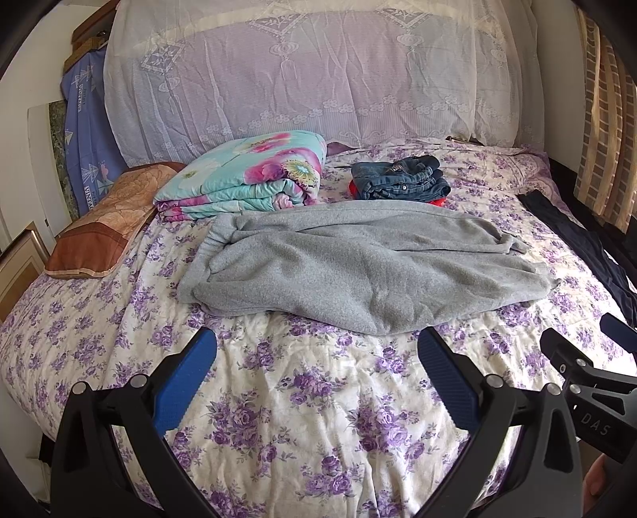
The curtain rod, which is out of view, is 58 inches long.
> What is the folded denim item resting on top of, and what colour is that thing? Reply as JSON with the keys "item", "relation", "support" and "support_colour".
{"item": "folded denim item", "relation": "on", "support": "folded cloth", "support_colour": "red"}
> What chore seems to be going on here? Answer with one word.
Folding
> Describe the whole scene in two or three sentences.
A bed with a purple and white floral sheet has a grey garment spread across its middle. Behind the garment are a brown pillow, a folded floral quilt and a folded denim item, and a black cloth hangs over the right side. Black gripper arms with blue pads reach in from the bottom and right of the view.
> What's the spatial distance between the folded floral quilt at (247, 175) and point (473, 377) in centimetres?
55.4 cm
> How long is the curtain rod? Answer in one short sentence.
The curtain rod is 58 inches long.
